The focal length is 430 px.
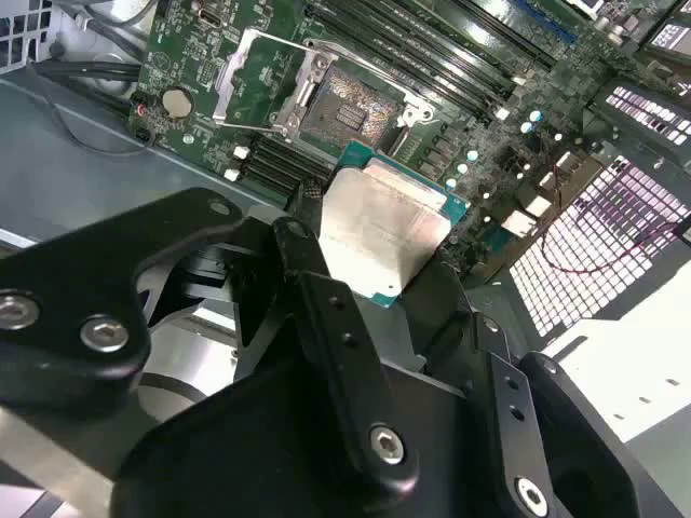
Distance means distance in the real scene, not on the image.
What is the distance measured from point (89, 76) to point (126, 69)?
0.028m

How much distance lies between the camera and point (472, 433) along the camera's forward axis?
8.4cm

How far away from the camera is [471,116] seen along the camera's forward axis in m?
0.306

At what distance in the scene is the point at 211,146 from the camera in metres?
0.325

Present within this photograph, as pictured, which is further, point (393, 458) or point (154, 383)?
point (154, 383)

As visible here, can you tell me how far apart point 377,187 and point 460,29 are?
0.192 meters

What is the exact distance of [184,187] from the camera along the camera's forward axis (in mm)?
308

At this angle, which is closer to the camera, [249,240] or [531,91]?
[249,240]

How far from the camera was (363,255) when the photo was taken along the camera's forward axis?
0.149 m

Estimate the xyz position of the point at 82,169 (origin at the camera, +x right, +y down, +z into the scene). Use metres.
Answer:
(-0.164, -0.055, 0.267)

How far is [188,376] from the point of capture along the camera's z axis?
15.02 inches

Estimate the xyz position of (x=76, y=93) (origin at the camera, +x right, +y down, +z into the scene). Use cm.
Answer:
(-20.1, -12.3, 31.9)

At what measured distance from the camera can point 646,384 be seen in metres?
0.494

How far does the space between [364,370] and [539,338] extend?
24.5 cm

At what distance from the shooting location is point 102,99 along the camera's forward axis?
0.319 metres

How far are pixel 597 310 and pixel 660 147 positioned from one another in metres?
0.097

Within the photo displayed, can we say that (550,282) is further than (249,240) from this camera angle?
Yes
